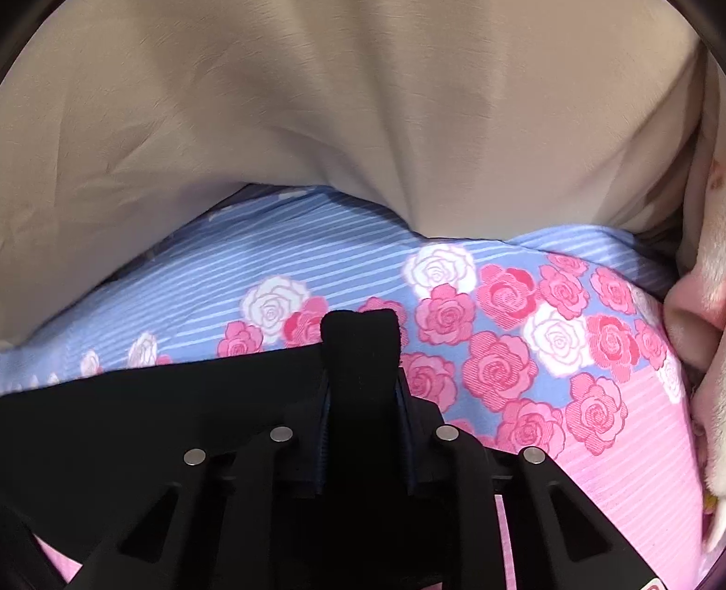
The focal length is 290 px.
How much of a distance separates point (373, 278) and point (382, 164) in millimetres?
63

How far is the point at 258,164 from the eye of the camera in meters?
0.13

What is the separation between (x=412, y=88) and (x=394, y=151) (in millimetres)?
31

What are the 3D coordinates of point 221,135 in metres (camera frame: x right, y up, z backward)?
(-0.064, 0.073, -0.105)

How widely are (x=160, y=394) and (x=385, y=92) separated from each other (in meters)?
0.18

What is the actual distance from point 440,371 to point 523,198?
0.319 ft

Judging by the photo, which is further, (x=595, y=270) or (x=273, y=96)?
(x=595, y=270)

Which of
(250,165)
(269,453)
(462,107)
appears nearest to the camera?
(269,453)

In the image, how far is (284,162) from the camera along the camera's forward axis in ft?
0.43

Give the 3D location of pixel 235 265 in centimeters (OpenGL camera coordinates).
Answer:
(-8.4, 2.0, -17.7)

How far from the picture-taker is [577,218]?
0.466 feet

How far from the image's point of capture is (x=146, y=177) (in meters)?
0.10

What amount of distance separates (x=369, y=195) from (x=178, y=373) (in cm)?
14.2

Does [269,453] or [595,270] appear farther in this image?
[595,270]

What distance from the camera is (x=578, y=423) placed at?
0.09 m

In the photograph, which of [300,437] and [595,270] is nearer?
[300,437]

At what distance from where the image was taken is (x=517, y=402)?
108mm

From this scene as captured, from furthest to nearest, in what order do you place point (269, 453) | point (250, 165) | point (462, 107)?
point (250, 165), point (462, 107), point (269, 453)

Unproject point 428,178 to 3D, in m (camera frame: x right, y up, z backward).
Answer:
(0.029, 0.052, -0.120)

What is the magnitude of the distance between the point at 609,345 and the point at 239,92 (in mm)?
209

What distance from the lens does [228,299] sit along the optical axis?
0.16 meters

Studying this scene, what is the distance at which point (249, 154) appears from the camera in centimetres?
12.0

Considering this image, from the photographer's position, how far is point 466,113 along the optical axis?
8.9cm
